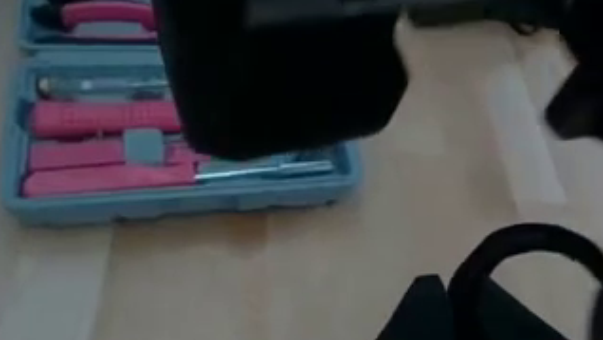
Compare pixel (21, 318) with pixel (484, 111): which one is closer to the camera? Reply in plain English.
Pixel (21, 318) is nearer the lens.
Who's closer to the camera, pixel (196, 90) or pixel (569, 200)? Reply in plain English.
I'd say pixel (196, 90).
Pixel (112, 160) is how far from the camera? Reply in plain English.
About 38 centimetres from the camera.
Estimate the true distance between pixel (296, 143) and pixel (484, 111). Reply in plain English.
Estimated: 43 centimetres.
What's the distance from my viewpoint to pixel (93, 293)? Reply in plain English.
Around 34 centimetres.
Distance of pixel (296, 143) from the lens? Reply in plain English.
Pixel (296, 143) sits about 10 centimetres away.
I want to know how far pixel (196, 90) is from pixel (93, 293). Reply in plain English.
About 29 centimetres.
